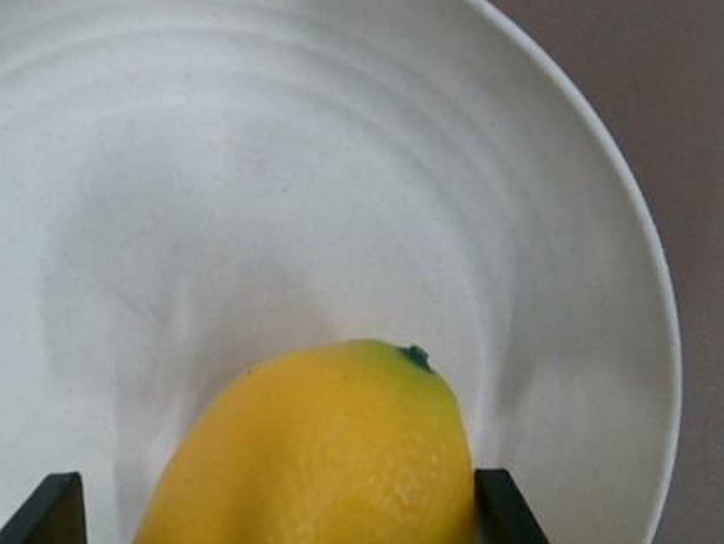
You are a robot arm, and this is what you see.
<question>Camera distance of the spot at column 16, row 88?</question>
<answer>5.7 inches.</answer>
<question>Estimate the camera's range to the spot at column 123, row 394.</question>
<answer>6.5 inches.</answer>
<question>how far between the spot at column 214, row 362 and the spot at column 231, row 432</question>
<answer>1.4 inches.</answer>
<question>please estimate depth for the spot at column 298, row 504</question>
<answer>4.8 inches.</answer>
